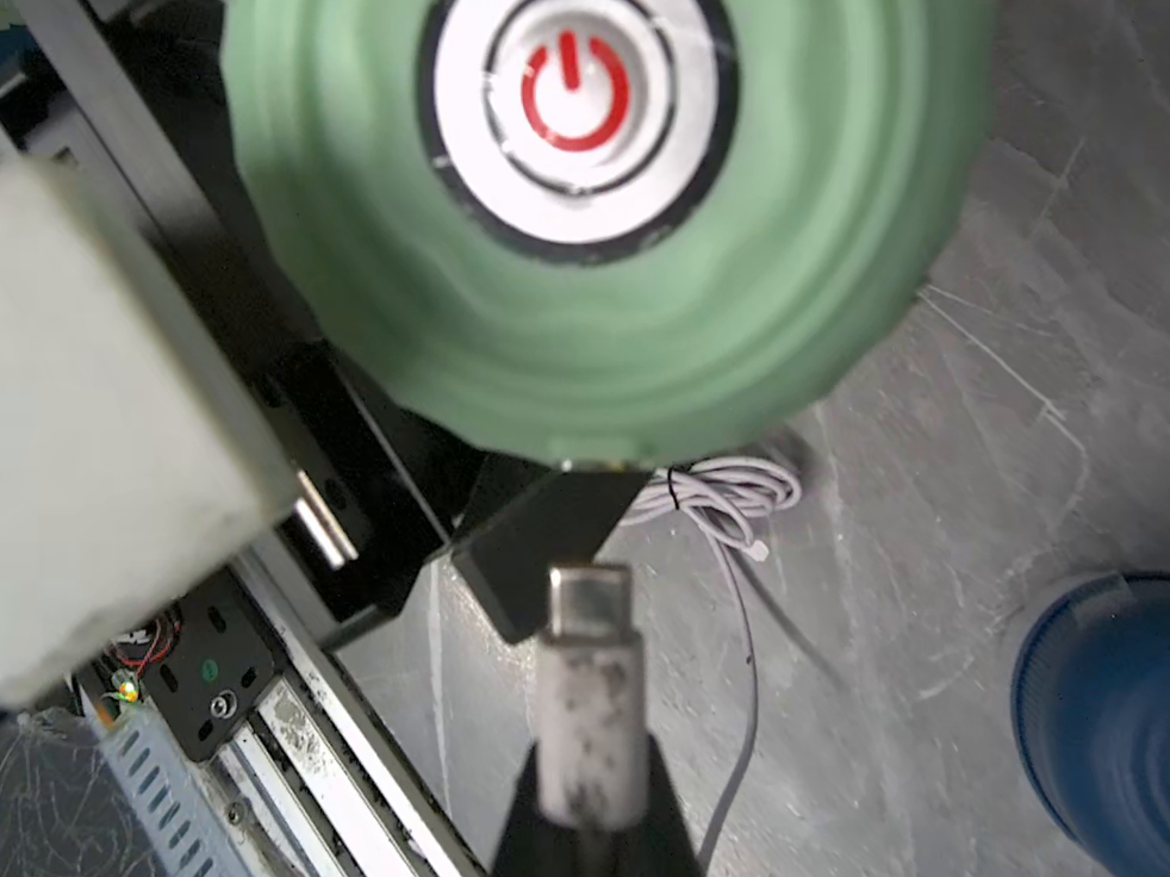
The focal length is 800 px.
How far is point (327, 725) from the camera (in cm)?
41.3
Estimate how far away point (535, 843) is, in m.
0.075
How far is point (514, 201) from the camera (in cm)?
8.0
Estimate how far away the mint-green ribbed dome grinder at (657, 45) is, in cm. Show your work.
True size: about 7.5 cm
Edges: (223, 45), (987, 45)
Size in pixels = 987 - 223 = 764 px
Distance = focal length * true size / size in pixels = 800 * 7.5 / 764 = 7.9 cm
